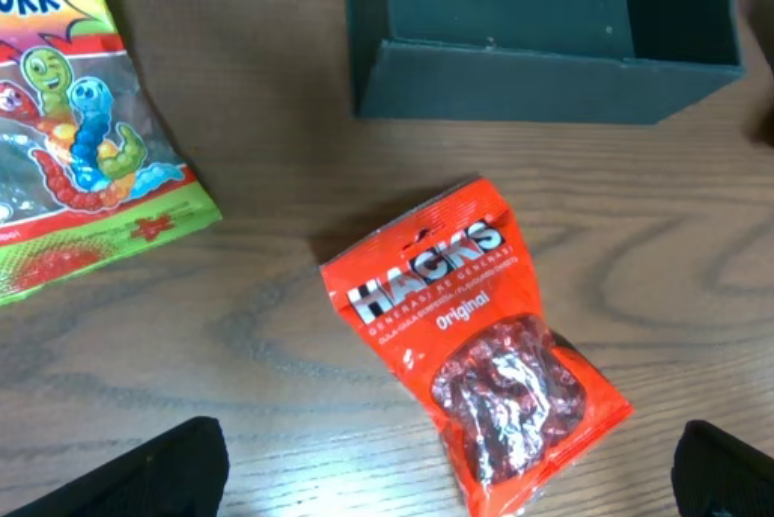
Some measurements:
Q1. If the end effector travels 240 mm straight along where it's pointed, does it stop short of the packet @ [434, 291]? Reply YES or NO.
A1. NO.

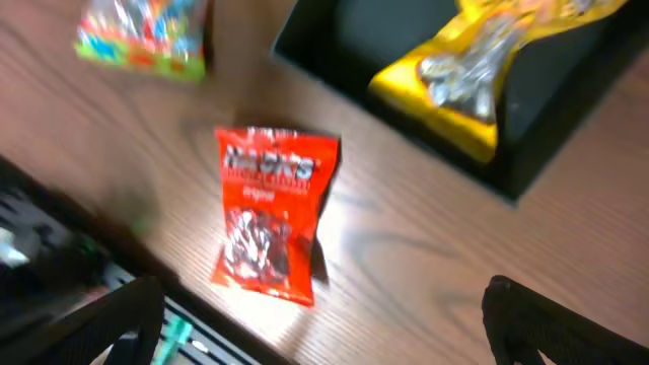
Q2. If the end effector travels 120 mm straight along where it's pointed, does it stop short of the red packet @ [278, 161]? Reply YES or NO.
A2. YES.

